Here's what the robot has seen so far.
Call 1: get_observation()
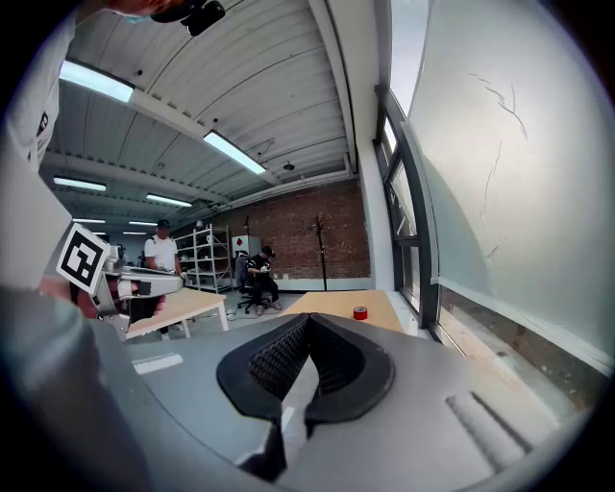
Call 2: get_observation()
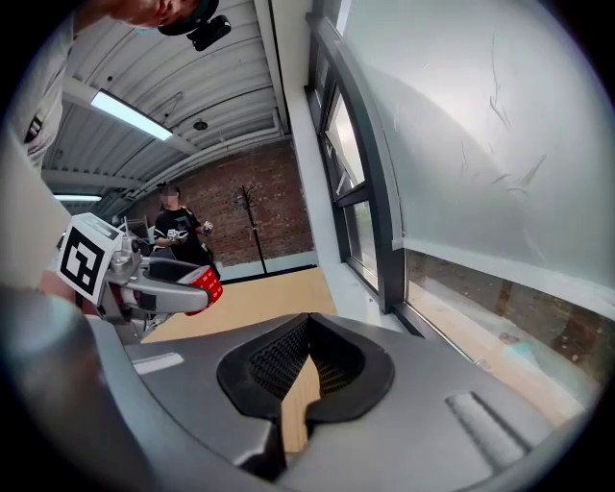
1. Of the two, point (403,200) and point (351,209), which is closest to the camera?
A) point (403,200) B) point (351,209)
A
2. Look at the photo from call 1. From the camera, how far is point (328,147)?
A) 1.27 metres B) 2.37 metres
B
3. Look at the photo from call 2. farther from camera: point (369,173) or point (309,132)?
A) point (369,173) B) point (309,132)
B
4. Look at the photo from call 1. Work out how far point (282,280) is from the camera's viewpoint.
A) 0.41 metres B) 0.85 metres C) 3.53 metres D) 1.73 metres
C
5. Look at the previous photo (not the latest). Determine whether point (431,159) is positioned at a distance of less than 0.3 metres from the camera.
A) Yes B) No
B
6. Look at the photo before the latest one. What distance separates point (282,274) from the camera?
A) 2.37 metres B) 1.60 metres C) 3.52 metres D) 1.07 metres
C
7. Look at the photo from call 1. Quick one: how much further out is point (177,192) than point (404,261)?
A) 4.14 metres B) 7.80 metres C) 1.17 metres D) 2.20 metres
C
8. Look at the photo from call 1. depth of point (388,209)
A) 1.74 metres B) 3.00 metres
A
